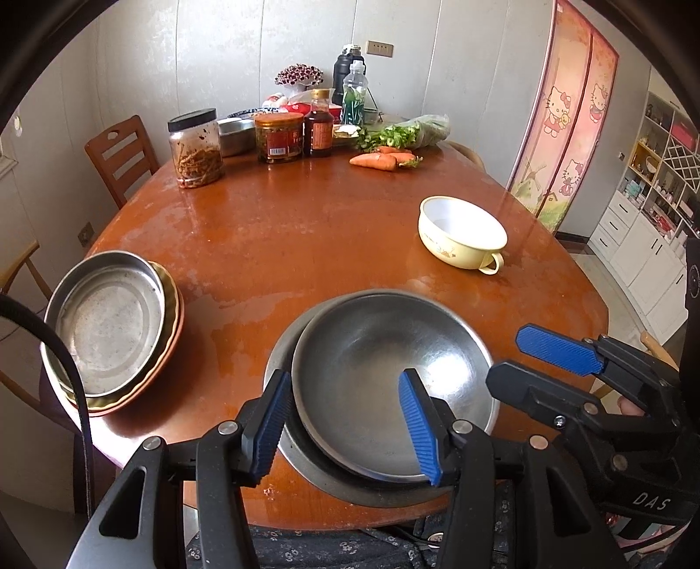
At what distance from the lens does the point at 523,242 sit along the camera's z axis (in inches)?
14.51

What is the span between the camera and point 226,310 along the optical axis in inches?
9.19

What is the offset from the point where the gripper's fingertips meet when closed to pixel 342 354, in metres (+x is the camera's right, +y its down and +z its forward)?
(-0.003, -0.006, 0.027)

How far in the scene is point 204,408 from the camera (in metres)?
0.172

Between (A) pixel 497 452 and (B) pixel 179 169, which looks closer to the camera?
(A) pixel 497 452

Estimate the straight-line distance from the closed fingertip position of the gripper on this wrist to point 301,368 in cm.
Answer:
2.3

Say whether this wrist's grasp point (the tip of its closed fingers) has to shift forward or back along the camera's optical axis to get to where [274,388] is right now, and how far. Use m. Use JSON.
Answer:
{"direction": "back", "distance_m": 0.031}

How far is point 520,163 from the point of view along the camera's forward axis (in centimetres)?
133.5

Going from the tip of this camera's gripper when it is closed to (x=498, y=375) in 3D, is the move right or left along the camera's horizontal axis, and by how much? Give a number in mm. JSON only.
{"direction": "right", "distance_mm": 65}

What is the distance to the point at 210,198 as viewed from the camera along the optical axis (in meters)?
0.373

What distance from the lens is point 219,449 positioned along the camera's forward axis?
2.51 inches

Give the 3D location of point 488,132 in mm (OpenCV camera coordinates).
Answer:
(825, -1014, 1172)

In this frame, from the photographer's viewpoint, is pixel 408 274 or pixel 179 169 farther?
pixel 179 169

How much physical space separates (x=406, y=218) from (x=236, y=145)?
427 mm

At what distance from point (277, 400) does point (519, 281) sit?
0.332m

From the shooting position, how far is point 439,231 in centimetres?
26.4

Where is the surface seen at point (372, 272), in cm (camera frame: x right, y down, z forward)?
(2.7, -3.4, 28.1)

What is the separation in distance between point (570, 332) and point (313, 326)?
1.038ft

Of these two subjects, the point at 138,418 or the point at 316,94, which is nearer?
the point at 138,418

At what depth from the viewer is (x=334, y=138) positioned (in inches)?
20.81

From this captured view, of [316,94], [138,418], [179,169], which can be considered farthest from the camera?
[316,94]

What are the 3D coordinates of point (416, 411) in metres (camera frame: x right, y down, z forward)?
(0.025, 0.038, 0.089)

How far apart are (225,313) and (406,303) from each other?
16.3 cm

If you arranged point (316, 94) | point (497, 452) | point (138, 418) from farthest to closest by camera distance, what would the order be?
point (316, 94) > point (138, 418) > point (497, 452)

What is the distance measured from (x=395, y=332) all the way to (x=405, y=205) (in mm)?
282

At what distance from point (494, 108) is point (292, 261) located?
62.67 inches

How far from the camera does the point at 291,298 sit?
0.817 ft
